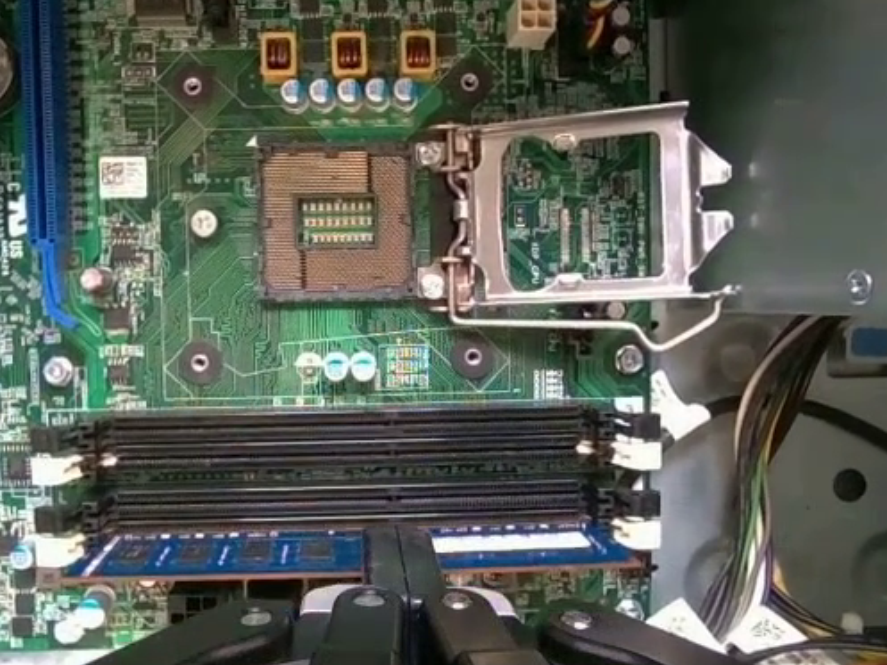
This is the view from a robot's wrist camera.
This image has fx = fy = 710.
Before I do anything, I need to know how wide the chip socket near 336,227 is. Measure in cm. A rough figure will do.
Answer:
Around 4 centimetres.
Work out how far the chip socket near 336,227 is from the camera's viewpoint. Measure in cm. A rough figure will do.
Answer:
Around 19 centimetres.
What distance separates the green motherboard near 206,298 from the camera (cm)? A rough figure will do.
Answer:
Around 19 centimetres.
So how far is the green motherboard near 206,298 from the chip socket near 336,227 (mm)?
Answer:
Around 41 millimetres.
